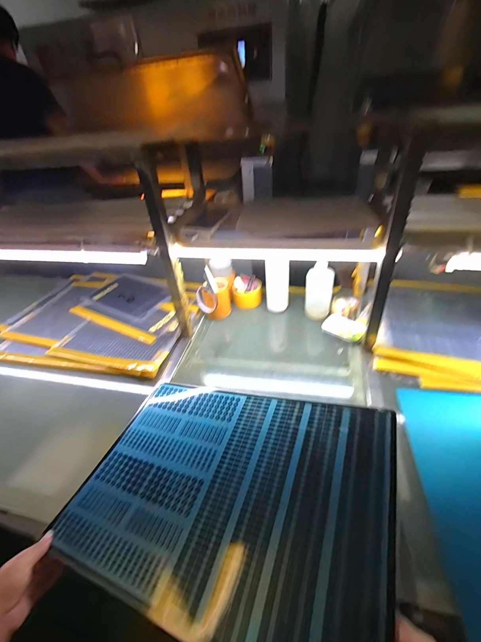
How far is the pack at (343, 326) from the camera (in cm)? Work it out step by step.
Edges: (323, 321), (363, 336)
Actual span ≈ 12.2 cm
Span in the image = sqrt((363 - 323)^2 + (336 - 321)^2) = 43 px
Focal length ≈ 300 px
Depth = focal length * actual span / span in the image = 300 * 12.2 / 43 = 85.1 cm
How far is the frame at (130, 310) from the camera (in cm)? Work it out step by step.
Edges: (89, 297), (172, 332)
Actual span ≈ 30.3 cm
Span in the image = sqrt((172 - 89)^2 + (332 - 297)^2) = 90 px
Depth = focal length * actual span / span in the image = 300 * 30.3 / 90 = 101.0 cm
